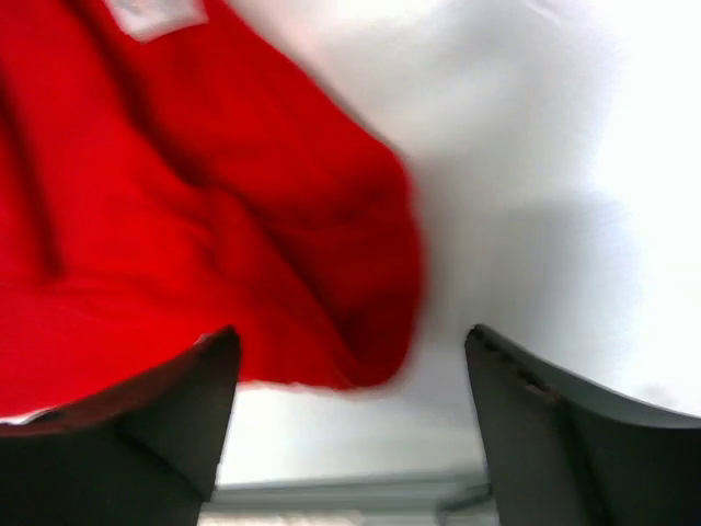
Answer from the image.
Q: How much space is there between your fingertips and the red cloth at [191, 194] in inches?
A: 2.7
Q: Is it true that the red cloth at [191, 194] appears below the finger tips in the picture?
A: no
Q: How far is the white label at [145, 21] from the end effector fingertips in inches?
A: 4.4
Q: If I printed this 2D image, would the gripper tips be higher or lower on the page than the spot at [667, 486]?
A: higher
